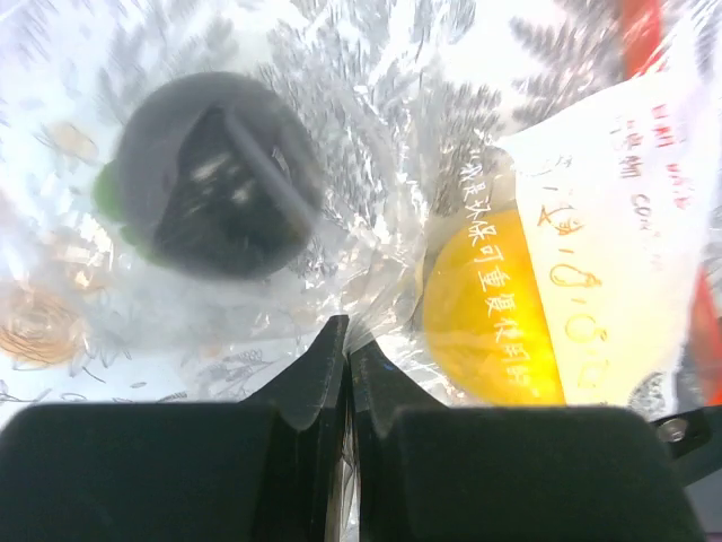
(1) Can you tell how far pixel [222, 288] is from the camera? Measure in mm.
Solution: Approximately 200mm
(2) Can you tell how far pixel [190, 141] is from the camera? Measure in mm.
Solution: Approximately 170mm
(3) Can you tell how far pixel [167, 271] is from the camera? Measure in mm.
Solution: Approximately 193mm
